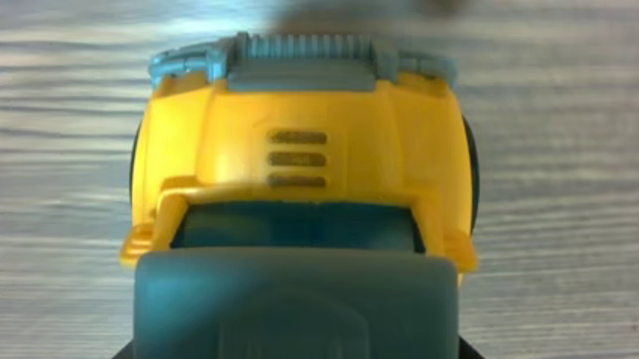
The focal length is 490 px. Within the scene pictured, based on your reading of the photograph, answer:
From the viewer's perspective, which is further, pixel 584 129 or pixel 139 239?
pixel 584 129

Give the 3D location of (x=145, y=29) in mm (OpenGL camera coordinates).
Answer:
(-65, 56, -177)

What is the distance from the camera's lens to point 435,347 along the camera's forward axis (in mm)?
61

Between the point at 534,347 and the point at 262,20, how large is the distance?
0.193m

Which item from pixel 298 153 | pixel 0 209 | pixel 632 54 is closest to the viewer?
pixel 298 153

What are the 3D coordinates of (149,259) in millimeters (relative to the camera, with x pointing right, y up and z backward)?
(-21, -10, -60)

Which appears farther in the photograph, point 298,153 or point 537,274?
point 537,274

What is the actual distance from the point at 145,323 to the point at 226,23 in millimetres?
140

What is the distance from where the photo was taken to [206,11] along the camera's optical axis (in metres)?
0.175

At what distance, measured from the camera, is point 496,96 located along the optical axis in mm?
188

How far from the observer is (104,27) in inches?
6.97

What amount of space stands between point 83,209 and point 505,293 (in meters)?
0.190

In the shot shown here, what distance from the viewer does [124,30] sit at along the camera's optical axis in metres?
0.178

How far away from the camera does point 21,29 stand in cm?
17.7

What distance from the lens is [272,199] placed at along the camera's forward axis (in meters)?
0.067

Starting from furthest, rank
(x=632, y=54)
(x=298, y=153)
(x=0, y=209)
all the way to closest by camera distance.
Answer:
(x=0, y=209) > (x=632, y=54) > (x=298, y=153)

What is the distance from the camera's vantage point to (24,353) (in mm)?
237

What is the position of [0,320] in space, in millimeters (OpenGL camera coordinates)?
(-156, -69, -229)

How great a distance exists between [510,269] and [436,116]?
0.166 m

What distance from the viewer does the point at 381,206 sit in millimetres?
67

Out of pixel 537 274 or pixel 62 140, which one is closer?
pixel 62 140

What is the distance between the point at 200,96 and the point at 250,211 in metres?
0.019

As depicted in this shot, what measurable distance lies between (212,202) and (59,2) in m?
0.149
